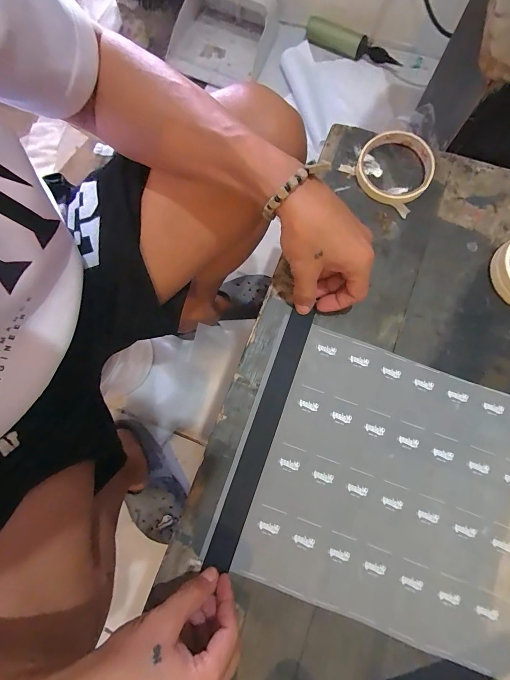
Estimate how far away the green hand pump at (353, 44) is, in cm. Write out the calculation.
Opposite edges: (305, 28), (401, 64)
Real size ~ 28.5 cm
Apparent size = sqrt((401 - 305)**2 + (64 - 28)**2) = 103 px
Focal length ~ 320 px
Distance = focal length * real size / apparent size = 320 * 28.5 / 103 = 88.5 cm
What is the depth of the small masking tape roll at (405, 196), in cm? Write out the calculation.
Opposite edges: (416, 135), (373, 200)
Real size ~ 9.1 cm
Apparent size = sqrt((416 - 373)**2 + (200 - 135)**2) = 78 px
Distance = focal length * real size / apparent size = 320 * 9.1 / 78 = 37.3 cm
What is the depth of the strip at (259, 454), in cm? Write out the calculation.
Opposite edges: (303, 316), (216, 568)
Real size ~ 27.6 cm
Apparent size = sqrt((303 - 216)**2 + (568 - 316)**2) = 267 px
Distance = focal length * real size / apparent size = 320 * 27.6 / 267 = 33.1 cm
